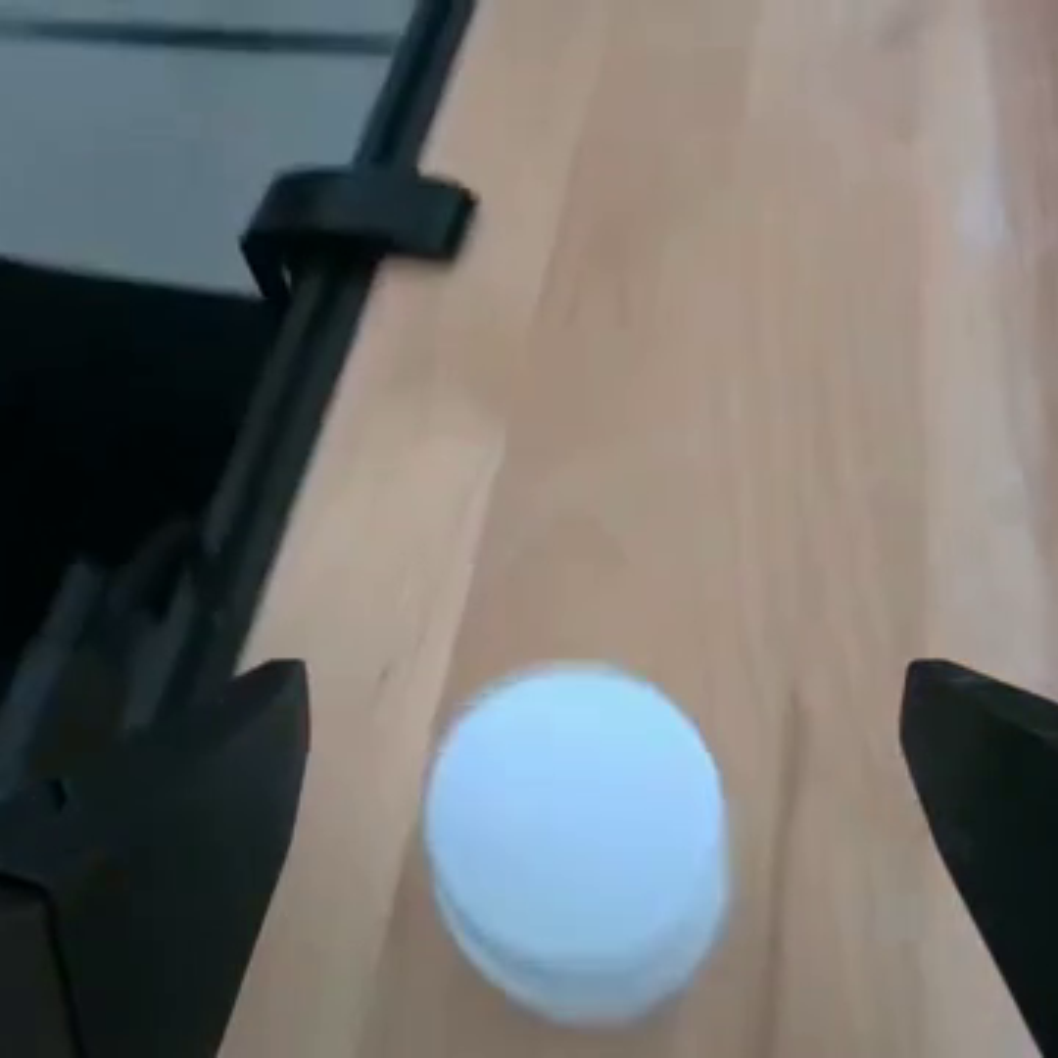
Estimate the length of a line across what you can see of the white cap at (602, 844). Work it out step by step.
True size ≈ 3.4 cm
Opposite edges: (427, 844), (724, 844)
Size in the image = 724 − 427 = 297 px
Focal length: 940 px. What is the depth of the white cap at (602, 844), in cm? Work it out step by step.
Distance = focal length × true size / size in the image = 940 × 3.4 / 297 = 10.8 cm
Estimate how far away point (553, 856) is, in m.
0.106
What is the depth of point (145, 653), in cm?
19.9
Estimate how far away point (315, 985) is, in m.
0.170
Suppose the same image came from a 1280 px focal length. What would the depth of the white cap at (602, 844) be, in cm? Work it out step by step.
Distance = focal length × true size / size in the image = 1280 × 3.4 / 297 = 14.7 cm
